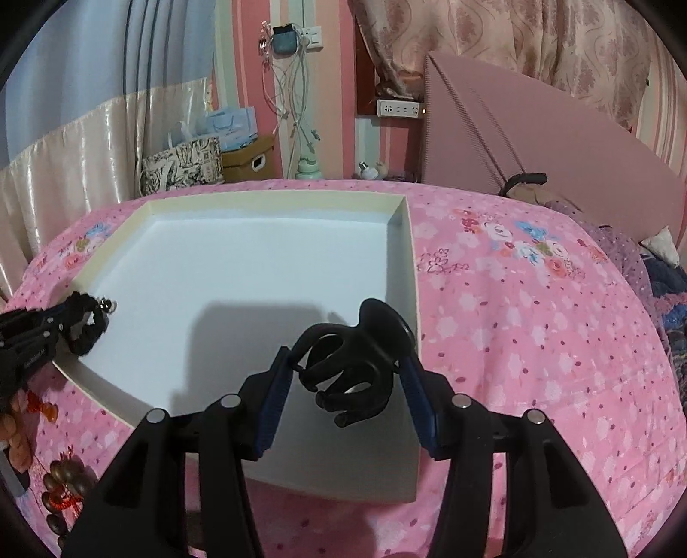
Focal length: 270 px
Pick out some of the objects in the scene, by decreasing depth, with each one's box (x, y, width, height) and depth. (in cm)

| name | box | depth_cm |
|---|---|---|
| green bottle | [295, 157, 29, 23] | 91.0 |
| brown cardboard box | [221, 135, 55, 47] | 79.5 |
| white power strip | [377, 99, 46, 19] | 75.4 |
| black and white bag | [140, 126, 83, 70] | 56.3 |
| white shallow box | [56, 191, 363, 312] | 20.2 |

